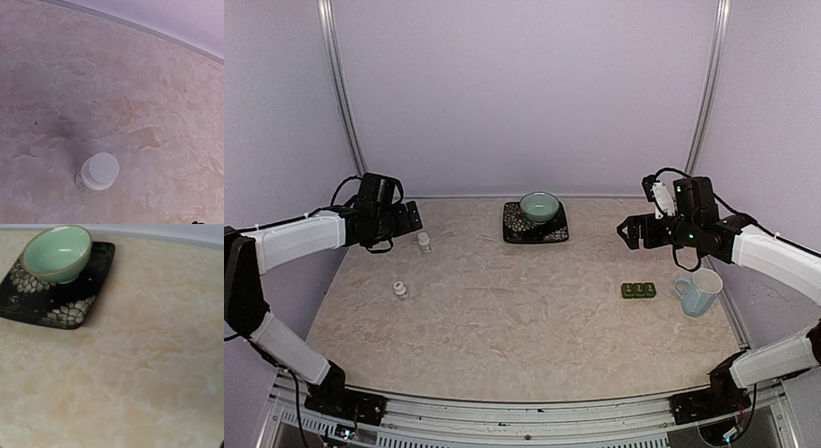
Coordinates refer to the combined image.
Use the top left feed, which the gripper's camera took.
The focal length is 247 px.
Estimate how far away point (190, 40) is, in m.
0.421
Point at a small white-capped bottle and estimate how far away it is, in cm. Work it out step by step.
Location: (98, 171)
Edge pixels: (85, 161), (109, 186)
Size in pixels = √((109 - 85)² + (186 - 161)²) = 35 px
Real size ≈ 3.2 cm
Distance from the camera = focal length × real size / size in pixels = 247 × 3.2 / 35 = 22.6 cm
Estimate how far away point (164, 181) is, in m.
0.282
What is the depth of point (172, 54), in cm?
37.8
